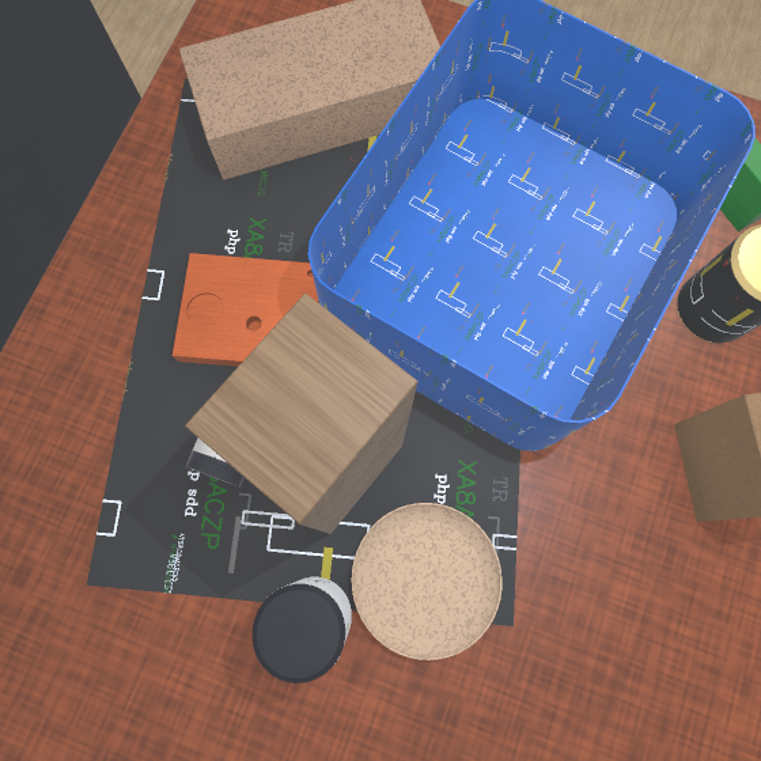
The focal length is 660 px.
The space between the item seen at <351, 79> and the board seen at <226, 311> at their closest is 93 millimetres.
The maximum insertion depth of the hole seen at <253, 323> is 14 millimetres.
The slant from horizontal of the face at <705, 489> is 90 degrees.
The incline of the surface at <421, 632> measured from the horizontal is 1 degree.
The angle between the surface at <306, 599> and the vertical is 90 degrees.
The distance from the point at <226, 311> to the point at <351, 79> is 254 millimetres.
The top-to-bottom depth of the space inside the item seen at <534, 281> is 140 millimetres.
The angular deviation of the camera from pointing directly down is 14 degrees.
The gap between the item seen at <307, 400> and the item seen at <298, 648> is 38 millimetres.
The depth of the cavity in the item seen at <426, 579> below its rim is 12 millimetres.
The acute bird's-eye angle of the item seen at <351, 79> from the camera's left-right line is 19 degrees.
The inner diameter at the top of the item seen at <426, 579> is 128 millimetres.
